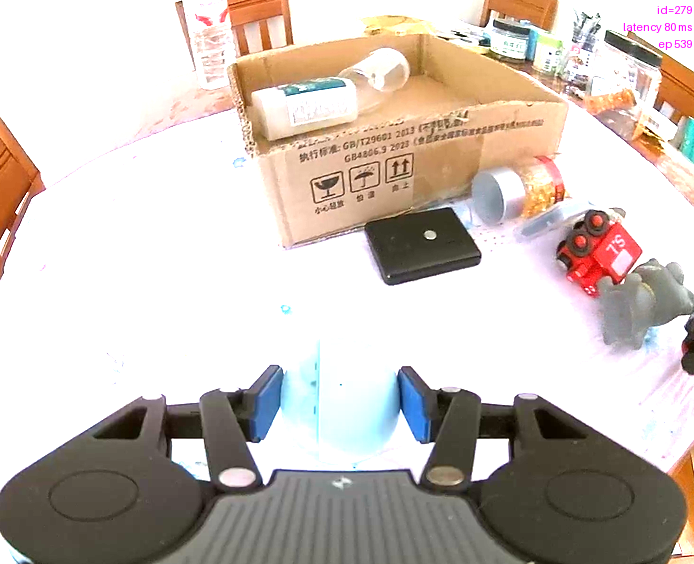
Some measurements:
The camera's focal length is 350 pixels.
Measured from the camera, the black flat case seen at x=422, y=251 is 219 mm away.
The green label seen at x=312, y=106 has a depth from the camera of 269 mm.
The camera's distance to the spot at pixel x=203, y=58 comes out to 415 mm.
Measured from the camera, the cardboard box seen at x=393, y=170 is 215 mm away.
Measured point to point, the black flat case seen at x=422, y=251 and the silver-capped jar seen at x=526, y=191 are 87 mm apart.
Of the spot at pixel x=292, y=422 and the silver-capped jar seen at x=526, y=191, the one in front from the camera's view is the spot at pixel x=292, y=422.
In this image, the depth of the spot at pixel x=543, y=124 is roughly 223 mm.
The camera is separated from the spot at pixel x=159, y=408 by 81 mm.
